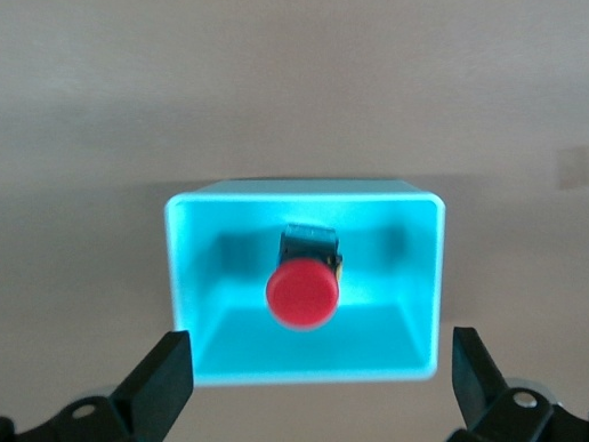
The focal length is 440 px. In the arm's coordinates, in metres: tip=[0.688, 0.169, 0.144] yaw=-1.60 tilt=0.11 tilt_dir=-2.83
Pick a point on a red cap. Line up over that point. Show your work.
Red cap: at (301, 290)
Spot straight below the gripper: (328, 258)
Gap right in the image: about -0.014 m
Gap up in the image: about -0.011 m
Image right, in the arm's axes = (cos(yaw), sin(yaw)) = (cos(-1.60), sin(-1.60)) = (-0.029, -1.000)
Image up, in the arm's axes = (-sin(yaw), cos(yaw)) = (1.000, -0.029)
Move = gap right * image right + gap up * image up = -0.014 * (-0.029, -1.000) + (-0.011) * (1.000, -0.029) = (-0.011, 0.014) m
Goal = tip + move = (0.688, 0.169) + (-0.011, 0.014) = (0.677, 0.183) m
Distance to move = sqrt((-0.011)^2 + 0.014^2) = 0.018 m
Already lined up (within 0.02 m)? 0.018 < 0.02, so yes
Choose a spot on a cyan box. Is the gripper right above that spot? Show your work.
Cyan box: at (226, 225)
Spot straight below the gripper: (328, 258)
Gap right in the image: about -0.071 m
Gap up in the image: about 0.000 m
Image right, in the arm's axes = (cos(yaw), sin(yaw)) = (cos(-1.60), sin(-1.60)) = (-0.029, -1.000)
Image up, in the arm's axes = (-sin(yaw), cos(yaw)) = (1.000, -0.029)
Move = gap right * image right + gap up * image up = -0.071 * (-0.029, -1.000) + 0.000 * (1.000, -0.029) = (0.002, 0.071) m
Goal = tip + move = (0.688, 0.169) + (0.002, 0.071) = (0.690, 0.240) m
Distance to move = sqrt(0.002^2 + 0.071^2) = 0.071 m
Lined up (within 0.02 m)? 0.071 >= 0.02, so no
